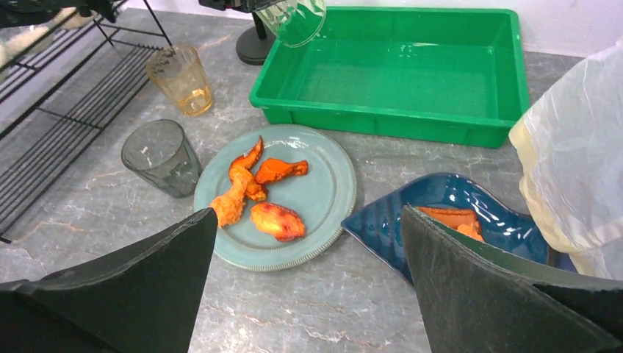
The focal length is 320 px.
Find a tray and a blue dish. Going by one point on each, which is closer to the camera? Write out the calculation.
Tray: pixel (383, 122), depth ≈ 43.8 cm
Blue dish: pixel (433, 193), depth ≈ 38.4 cm
Compare the depths: 38.4 < 43.8
Closer to the camera: blue dish
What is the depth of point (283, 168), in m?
0.42
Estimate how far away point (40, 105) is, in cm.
61.9
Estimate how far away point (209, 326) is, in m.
0.36
